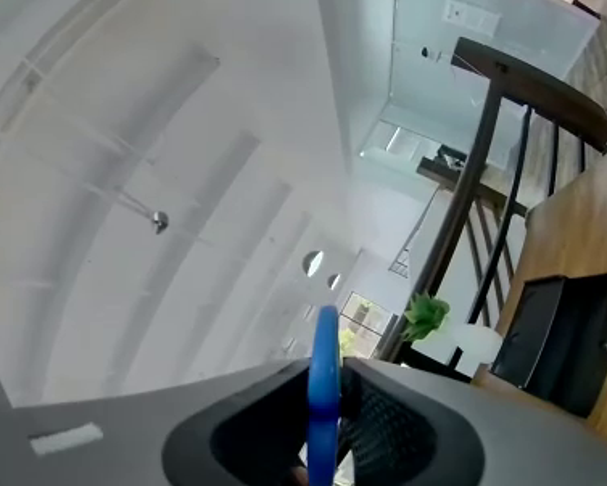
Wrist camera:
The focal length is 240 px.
What's the 3D distance point column 224, row 238 to point column 329, row 300? Answer in m.

5.01 m

how far is point column 113, row 329 from point column 516, row 238 in real life
Answer in m.

5.22 m

Compute the norm of the vector from point column 387, row 26 to point column 437, row 116. Answer in m.

1.83 m

From the camera, how far is point column 437, row 116? Answer in m.

3.73 m

At what distance from the camera does point column 329, row 300 appear? Answer in m.

8.19 m

quick q: point column 224, row 238 farther from cam than point column 387, row 26?

Yes

closest to cam between point column 113, row 329 and point column 264, row 338?

Point column 113, row 329

If I'm looking through this camera, how far away is point column 516, row 238? Answer in m.

2.02 m

